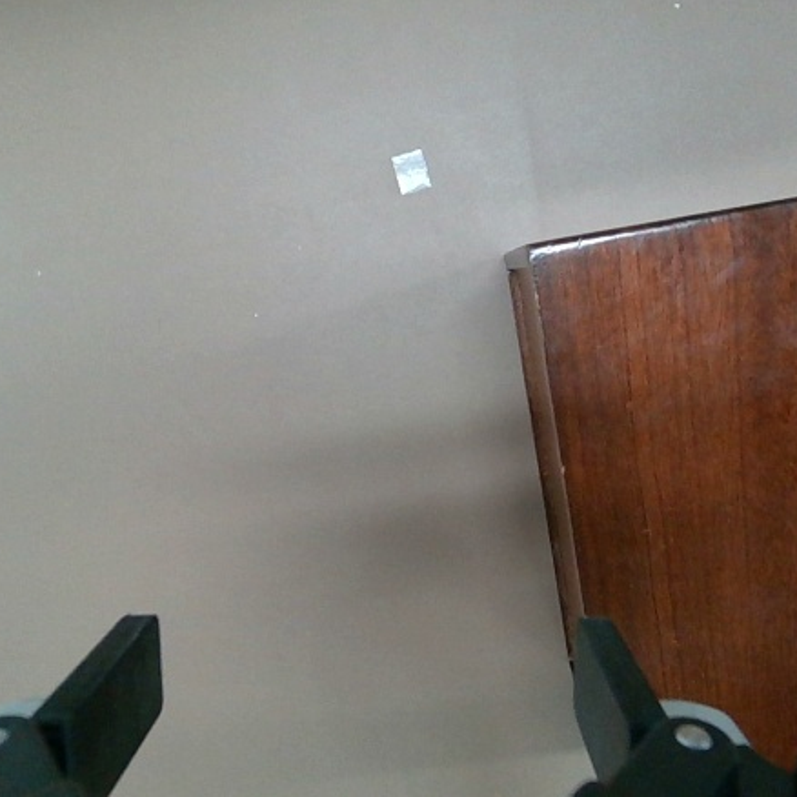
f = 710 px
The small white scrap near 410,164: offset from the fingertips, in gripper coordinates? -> 0.007 m to the right, 0.184 m up, 0.390 m forward.
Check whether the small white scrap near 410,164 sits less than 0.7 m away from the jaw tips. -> Yes.
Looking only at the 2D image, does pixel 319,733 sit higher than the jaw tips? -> No.
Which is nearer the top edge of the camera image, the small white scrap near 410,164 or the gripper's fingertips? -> The small white scrap near 410,164.
